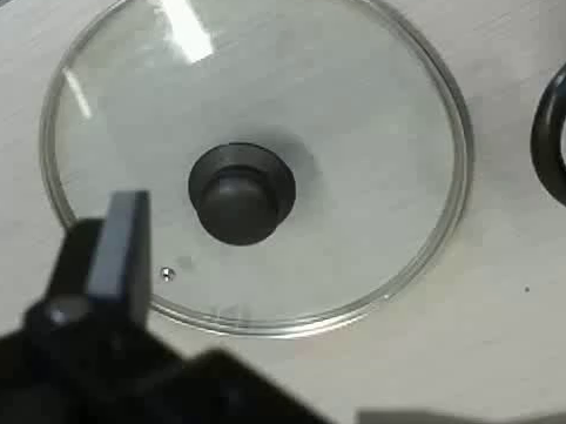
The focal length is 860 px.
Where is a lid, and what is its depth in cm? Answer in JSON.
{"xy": [253, 96], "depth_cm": 48.7}
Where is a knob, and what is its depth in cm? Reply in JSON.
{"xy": [243, 190], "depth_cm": 45.2}
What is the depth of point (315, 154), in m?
0.499
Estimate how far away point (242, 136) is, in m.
0.499
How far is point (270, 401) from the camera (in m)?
0.091
